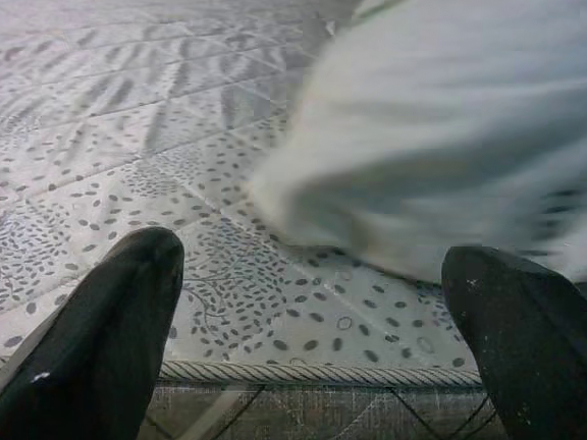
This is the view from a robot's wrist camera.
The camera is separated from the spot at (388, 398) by 8.6 inches.
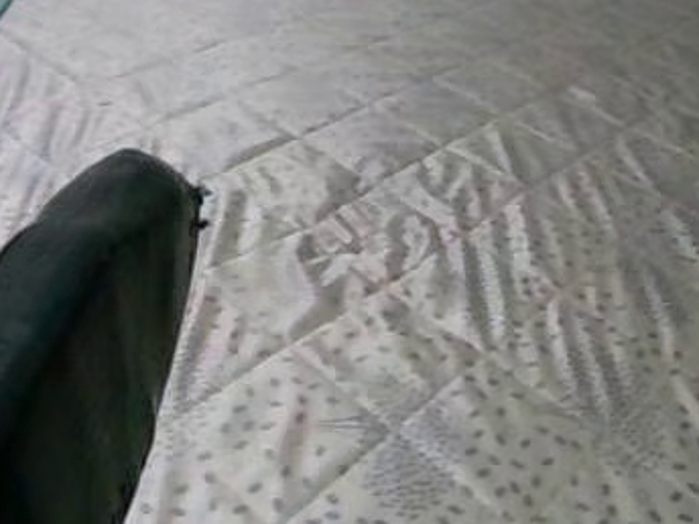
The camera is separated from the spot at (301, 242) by 25.4 inches.
